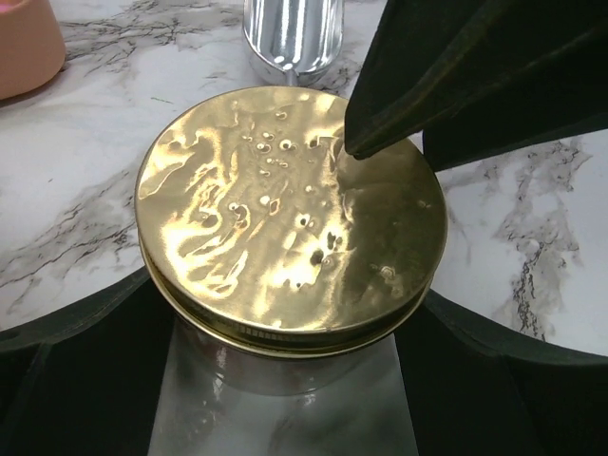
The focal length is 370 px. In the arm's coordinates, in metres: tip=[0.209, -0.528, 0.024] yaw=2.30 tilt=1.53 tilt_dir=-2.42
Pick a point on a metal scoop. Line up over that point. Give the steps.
Metal scoop: at (292, 35)
Spot straight below the gripper: (290, 279)
Gap right in the picture ≈ -0.007 m
Gap up in the picture ≈ 0.153 m
Picture right, in the arm's axes = (cos(yaw), sin(yaw)) = (cos(2.30), sin(2.30)) = (-0.666, 0.746)
Picture up, in the arm's axes = (-sin(yaw), cos(yaw)) = (-0.746, -0.666)
Move = gap right × picture right + gap up × picture up = -0.007 × (-0.666, 0.746) + 0.153 × (-0.746, -0.666) = (-0.109, -0.107) m
Target = tip + move = (0.209, -0.528) + (-0.109, -0.107) = (0.100, -0.635) m
Length of the move = √((-0.109)² + (-0.107)²) = 0.153 m
Lined up before moving (within 0.02 m)? 0.153 ≥ 0.02, so no
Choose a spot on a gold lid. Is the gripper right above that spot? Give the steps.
Gold lid: at (296, 247)
Spot straight below the gripper: (290, 279)
Gap right in the picture ≈ -0.006 m
Gap up in the picture ≈ -0.024 m, ignoring height (the point only appears above the landing spot because of the viewpoint)
Picture right, in the arm's axes = (cos(yaw), sin(yaw)) = (cos(2.30), sin(2.30)) = (-0.666, 0.746)
Picture up, in the arm's axes = (-sin(yaw), cos(yaw)) = (-0.746, -0.666)
Move = gap right × picture right + gap up × picture up = -0.006 × (-0.666, 0.746) + (-0.024) × (-0.746, -0.666) = (0.022, 0.012) m
Target = tip + move = (0.209, -0.528) + (0.022, 0.012) = (0.231, -0.516) m
Length of the move = √(0.022² + 0.012²) = 0.025 m
Lined up (within 0.02 m)? 0.025 ≥ 0.02, so no
